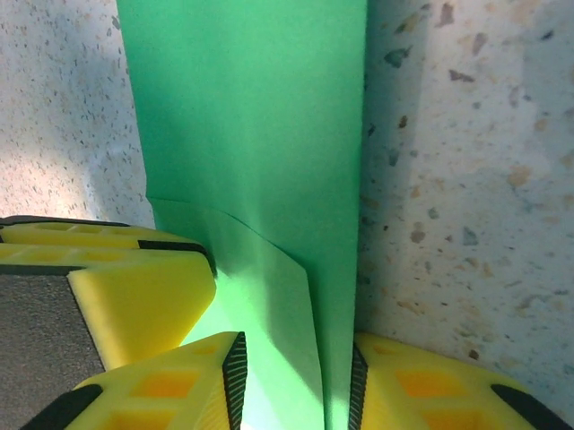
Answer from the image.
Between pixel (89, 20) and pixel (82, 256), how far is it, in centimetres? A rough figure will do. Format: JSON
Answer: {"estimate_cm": 9}
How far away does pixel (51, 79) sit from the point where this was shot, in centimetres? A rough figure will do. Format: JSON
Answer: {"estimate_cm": 16}
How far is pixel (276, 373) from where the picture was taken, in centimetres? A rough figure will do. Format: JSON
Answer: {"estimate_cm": 11}
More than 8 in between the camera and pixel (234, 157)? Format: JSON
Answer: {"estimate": false}
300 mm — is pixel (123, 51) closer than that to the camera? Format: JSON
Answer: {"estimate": true}
